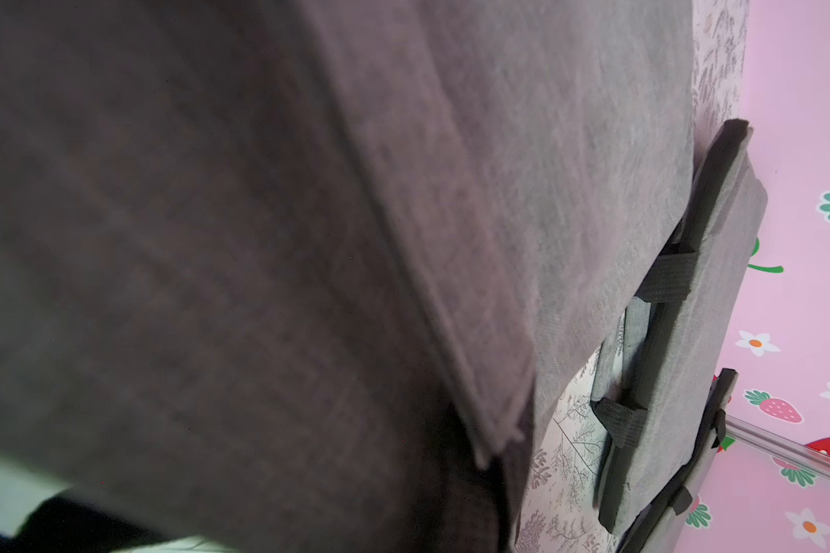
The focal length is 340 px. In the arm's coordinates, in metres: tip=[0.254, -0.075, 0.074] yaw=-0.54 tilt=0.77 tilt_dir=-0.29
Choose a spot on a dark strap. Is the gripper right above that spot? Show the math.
Dark strap: pixel (667, 283)
Going straight down, the gripper lands at: (462, 484)
Offset right in the image ≈ 0.262 m
Offset up in the image ≈ -0.001 m
Image right, in the arm's axes = (cos(yaw), sin(yaw)) = (cos(-0.54), sin(-0.54)) = (0.858, -0.514)
Image up, in the arm's axes = (-sin(yaw), cos(yaw)) = (0.514, 0.858)
Move = offset right × image right + offset up × image up = 0.262 × (0.858, -0.514) + (-0.001) × (0.514, 0.858) = (0.224, -0.136) m
New position = tip + move = (0.254, -0.075) + (0.224, -0.136) = (0.478, -0.211) m
Length of the move = √(0.224² + (-0.136)²) = 0.262 m
Lined up (within 0.02 m)? 0.262 ≥ 0.02, so no
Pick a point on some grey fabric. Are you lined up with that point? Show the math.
Grey fabric: pixel (677, 365)
Going straight down, the gripper lands at: (462, 484)
Offset right in the image ≈ 0.295 m
Offset up in the image ≈ -0.081 m, after correcting for the viewing angle (in raw pixels, the point is above the landing spot)
Image right, in the arm's axes = (cos(yaw), sin(yaw)) = (cos(-0.54), sin(-0.54)) = (0.858, -0.514)
Image up, in the arm's axes = (-sin(yaw), cos(yaw)) = (0.514, 0.858)
Move = offset right × image right + offset up × image up = 0.295 × (0.858, -0.514) + (-0.081) × (0.514, 0.858) = (0.211, -0.221) m
New position = tip + move = (0.254, -0.075) + (0.211, -0.221) = (0.465, -0.296) m
Length of the move = √(0.211² + (-0.221)²) = 0.306 m
Lined up (within 0.02 m)? 0.306 ≥ 0.02, so no
